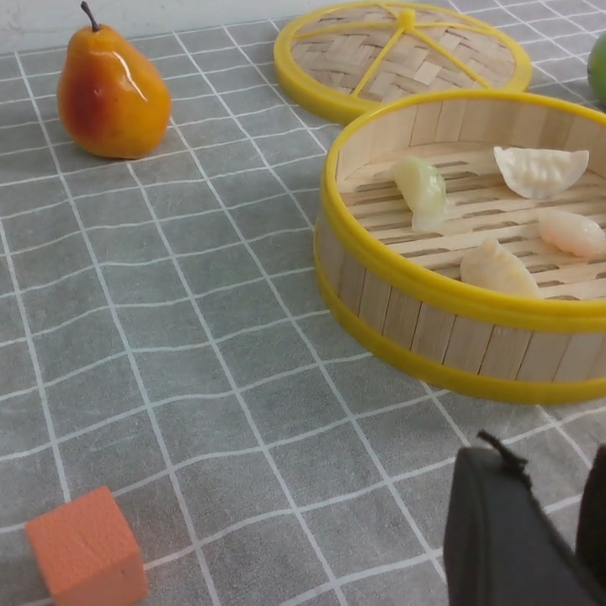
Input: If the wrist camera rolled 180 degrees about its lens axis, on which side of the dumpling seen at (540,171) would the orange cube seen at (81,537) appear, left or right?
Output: Right.
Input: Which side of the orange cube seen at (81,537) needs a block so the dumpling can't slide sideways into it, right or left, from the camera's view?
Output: Right.
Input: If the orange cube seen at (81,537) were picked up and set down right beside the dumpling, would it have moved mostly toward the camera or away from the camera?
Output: Away from the camera.
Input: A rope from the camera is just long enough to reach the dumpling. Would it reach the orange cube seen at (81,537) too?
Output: Yes.
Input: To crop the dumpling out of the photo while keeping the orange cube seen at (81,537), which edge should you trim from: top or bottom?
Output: Top.
